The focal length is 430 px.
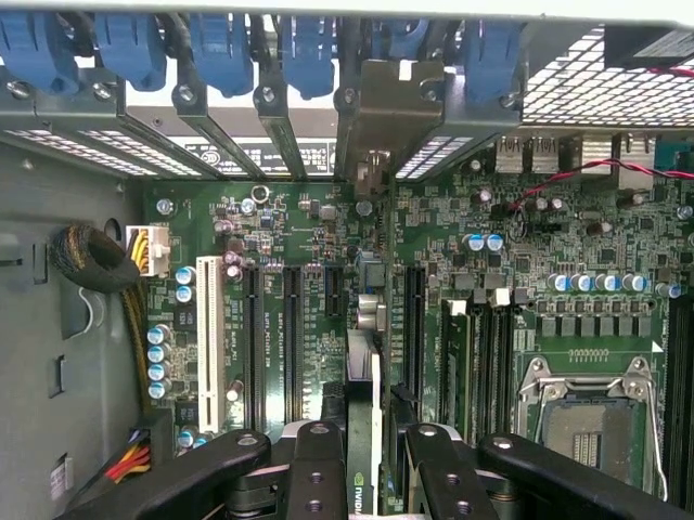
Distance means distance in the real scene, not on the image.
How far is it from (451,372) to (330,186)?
115 millimetres

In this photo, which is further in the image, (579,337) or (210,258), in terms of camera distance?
(579,337)

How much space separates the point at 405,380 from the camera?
220 mm

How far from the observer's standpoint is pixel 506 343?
22.2cm

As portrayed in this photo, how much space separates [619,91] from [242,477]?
16.1 cm

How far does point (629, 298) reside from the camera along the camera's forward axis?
22.5 centimetres

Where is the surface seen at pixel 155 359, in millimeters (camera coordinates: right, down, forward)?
(-95, 47, 211)

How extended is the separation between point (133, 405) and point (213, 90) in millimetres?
174

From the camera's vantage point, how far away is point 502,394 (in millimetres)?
223

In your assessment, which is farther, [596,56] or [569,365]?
[569,365]

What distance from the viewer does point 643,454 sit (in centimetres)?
22.8

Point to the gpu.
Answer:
(365, 378)

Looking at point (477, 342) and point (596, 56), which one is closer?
point (596, 56)

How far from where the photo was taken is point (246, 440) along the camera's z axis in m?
0.10

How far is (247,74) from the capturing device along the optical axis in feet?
0.33

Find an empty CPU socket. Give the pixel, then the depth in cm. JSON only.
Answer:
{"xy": [591, 424], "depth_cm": 22.6}

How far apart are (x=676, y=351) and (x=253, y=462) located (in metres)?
0.24

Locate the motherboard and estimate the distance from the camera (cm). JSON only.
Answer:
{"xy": [564, 218], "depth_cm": 22.2}

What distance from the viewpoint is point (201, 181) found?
0.21 metres

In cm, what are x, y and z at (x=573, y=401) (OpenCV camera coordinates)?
(12.1, 7.3, 22.5)
